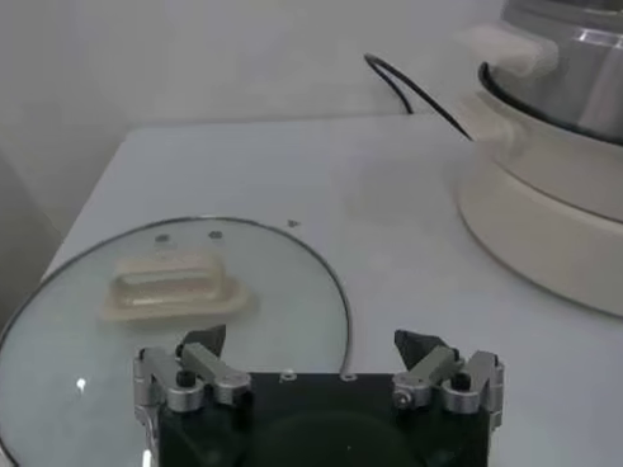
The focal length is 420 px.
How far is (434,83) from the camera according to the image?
63.5 cm

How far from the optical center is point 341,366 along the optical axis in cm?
30.9

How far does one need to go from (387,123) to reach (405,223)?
240 mm

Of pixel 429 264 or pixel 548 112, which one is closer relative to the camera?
pixel 548 112

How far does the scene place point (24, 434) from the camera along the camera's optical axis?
0.256m

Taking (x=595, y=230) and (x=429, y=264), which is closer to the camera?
(x=595, y=230)

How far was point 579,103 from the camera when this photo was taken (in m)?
0.297

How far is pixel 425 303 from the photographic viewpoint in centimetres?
36.5

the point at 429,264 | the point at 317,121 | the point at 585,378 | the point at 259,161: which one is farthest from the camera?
the point at 317,121

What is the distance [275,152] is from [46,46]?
0.345 metres

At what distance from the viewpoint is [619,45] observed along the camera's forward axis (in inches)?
10.68

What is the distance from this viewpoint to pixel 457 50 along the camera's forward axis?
1.995 ft

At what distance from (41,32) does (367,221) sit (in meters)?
0.498

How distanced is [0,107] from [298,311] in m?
0.563

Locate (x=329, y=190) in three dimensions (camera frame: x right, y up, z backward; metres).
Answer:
(0.020, 0.050, -0.497)

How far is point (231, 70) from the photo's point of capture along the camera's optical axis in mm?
592

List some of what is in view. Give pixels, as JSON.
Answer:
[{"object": "glass lid", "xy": [46, 367]}]

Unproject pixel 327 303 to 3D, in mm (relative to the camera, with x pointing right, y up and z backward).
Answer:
(13, -59, -350)
